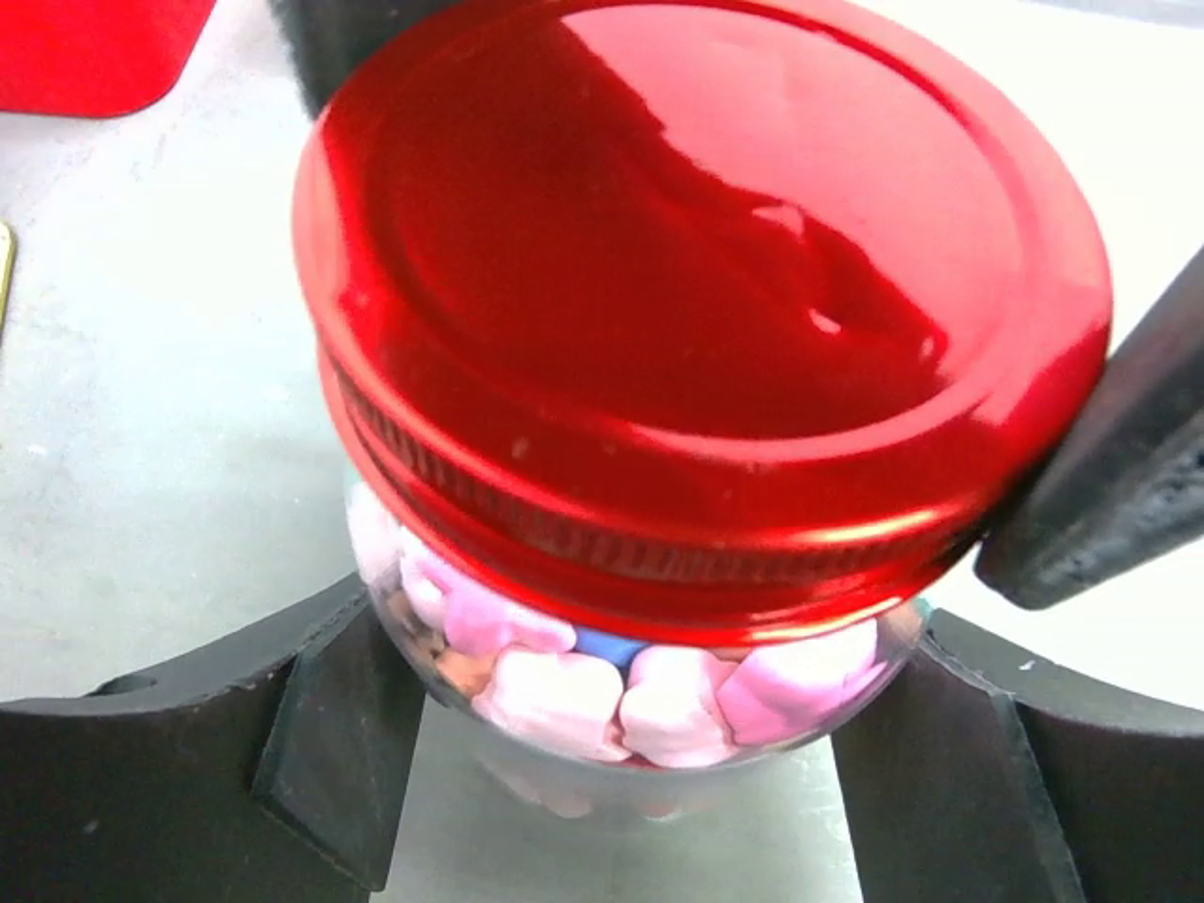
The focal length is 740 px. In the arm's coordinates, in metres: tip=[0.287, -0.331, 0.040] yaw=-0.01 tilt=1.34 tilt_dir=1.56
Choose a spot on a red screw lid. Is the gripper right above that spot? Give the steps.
Red screw lid: at (697, 303)
Spot straight below the gripper: (616, 547)
Gap right in the picture: about 0.005 m
Gap up in the picture: about -0.016 m, ignoring height (the point only appears above the landing spot because of the viewpoint)
Picture right, in the arm's axes = (cos(yaw), sin(yaw)) = (cos(-0.01), sin(-0.01)) = (1.000, -0.010)
Picture up, in the arm's axes = (-sin(yaw), cos(yaw)) = (0.010, 1.000)
Move = gap right * picture right + gap up * picture up = 0.005 * (1.000, -0.010) + (-0.016) * (0.010, 1.000) = (0.005, -0.016) m
Goal = tip + move = (0.287, -0.331) + (0.005, -0.016) = (0.292, -0.347) m
Distance to move = sqrt(0.005^2 + (-0.016)^2) = 0.017 m
Lined up (within 0.02 m)? 0.017 < 0.02, so yes
